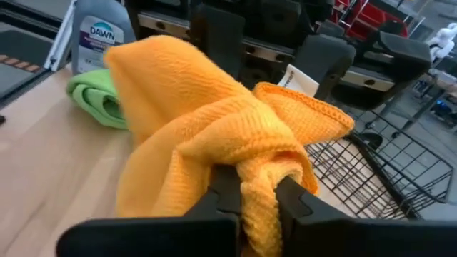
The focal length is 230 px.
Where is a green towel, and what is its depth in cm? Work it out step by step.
Location: (91, 89)
Opposite edges: (85, 73), (100, 123)
Size in pixels = √((100 − 85)² + (123 − 73)²) = 52 px
True size ≈ 7.3 cm
Depth = focal length × true size / size in pixels = 230 × 7.3 / 52 = 32.3 cm
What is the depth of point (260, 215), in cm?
7.1
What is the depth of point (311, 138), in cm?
11.2
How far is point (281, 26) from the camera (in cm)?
14.2
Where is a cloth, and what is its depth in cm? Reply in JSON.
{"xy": [203, 123], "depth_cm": 9.6}
